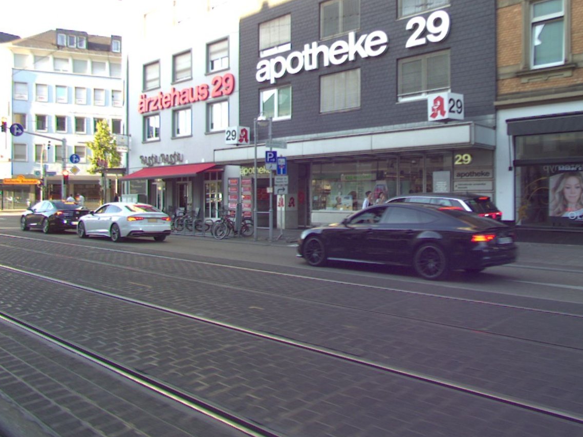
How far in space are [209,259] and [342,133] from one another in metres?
10.00

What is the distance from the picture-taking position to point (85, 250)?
47.0 ft

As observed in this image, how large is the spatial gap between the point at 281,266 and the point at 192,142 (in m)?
18.2

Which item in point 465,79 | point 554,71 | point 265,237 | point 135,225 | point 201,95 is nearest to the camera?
point 554,71

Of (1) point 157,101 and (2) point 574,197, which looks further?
(1) point 157,101

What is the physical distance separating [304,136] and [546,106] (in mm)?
10121

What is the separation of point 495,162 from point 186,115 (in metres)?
18.5

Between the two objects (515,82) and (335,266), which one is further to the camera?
(515,82)

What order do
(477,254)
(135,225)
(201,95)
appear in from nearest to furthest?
(477,254), (135,225), (201,95)

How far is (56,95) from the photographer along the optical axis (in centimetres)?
5507

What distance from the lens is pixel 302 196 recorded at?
25246 millimetres

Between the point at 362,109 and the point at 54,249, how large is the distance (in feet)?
38.1

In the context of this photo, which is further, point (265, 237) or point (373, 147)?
point (265, 237)

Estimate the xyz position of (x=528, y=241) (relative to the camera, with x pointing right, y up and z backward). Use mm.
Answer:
(4131, -395, -8634)

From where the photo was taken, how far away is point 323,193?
25.4m

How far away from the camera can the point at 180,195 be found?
30077mm

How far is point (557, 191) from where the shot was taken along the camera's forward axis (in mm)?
18700

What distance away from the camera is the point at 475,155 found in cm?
1638

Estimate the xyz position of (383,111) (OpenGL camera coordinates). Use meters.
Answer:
(3.48, 3.92, -18.94)

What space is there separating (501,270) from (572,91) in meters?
8.69

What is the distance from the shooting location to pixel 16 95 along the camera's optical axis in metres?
53.8

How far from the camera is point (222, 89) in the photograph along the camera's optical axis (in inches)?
1030

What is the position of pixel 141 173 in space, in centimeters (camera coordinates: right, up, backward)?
(-884, 265, -3082)
